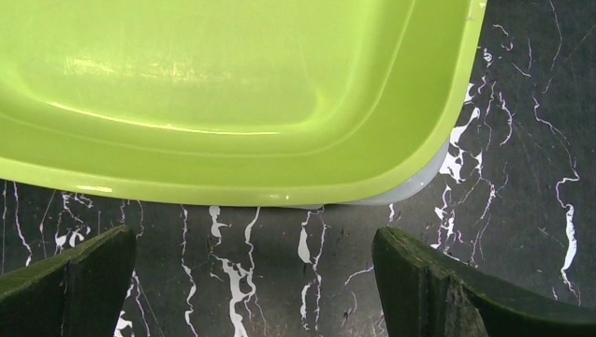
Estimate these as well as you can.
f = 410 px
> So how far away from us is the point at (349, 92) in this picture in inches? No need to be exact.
About 10 inches.
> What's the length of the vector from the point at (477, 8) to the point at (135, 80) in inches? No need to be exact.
About 7 inches.
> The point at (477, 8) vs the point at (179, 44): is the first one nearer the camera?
Yes.
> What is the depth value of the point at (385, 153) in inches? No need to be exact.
About 8 inches.
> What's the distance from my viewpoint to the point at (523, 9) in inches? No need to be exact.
About 13 inches.
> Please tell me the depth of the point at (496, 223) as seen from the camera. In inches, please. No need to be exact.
About 12 inches.
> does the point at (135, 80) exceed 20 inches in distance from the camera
No.
